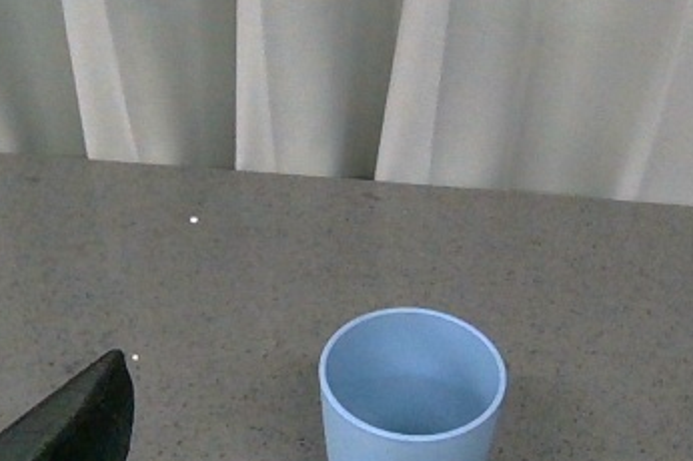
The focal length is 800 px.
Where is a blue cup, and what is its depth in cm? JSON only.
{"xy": [413, 381], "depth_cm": 38.5}
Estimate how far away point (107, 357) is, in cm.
9.7
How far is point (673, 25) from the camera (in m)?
0.586
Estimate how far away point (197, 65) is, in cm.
64.7
